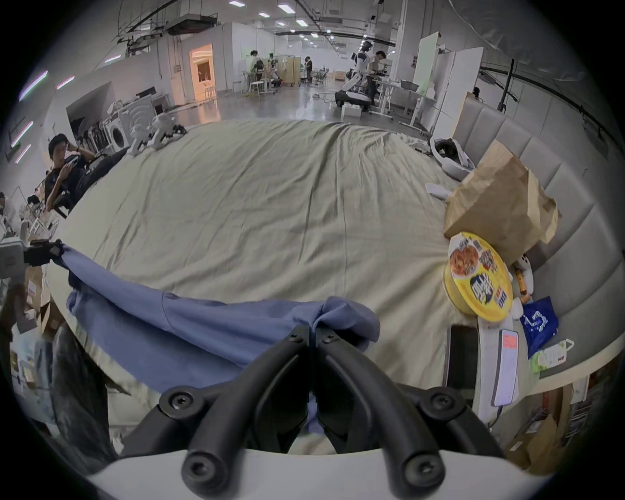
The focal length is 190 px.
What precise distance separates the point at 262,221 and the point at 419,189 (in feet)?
1.420

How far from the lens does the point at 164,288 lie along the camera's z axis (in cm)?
25.0

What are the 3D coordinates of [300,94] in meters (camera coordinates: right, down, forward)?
(-0.329, -4.202, 3.823)

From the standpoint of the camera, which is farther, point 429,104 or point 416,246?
point 429,104

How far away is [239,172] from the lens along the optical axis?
450 millimetres

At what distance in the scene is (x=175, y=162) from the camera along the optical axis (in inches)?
19.93

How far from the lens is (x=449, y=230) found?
0.339 m

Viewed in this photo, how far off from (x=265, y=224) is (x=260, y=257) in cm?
7.6

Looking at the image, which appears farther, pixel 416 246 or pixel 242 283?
pixel 416 246

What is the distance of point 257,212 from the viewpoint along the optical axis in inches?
14.27

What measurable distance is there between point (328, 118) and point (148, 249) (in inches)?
123.56

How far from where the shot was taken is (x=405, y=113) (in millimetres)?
3191

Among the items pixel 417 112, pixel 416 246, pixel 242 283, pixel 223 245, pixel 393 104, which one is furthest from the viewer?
pixel 393 104

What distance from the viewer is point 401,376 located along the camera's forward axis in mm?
202

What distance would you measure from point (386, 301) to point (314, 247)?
150 millimetres

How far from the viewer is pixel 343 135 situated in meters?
0.651

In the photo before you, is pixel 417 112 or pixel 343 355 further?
pixel 417 112

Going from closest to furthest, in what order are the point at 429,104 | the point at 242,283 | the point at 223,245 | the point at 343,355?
the point at 343,355 < the point at 242,283 < the point at 223,245 < the point at 429,104

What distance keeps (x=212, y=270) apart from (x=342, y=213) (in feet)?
0.892

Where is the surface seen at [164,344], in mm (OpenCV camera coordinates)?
(-214, 136, 189)

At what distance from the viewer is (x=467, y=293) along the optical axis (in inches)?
8.82

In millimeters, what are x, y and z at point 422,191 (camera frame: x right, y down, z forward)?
(313, -169, 453)

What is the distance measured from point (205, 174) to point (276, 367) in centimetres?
54.7
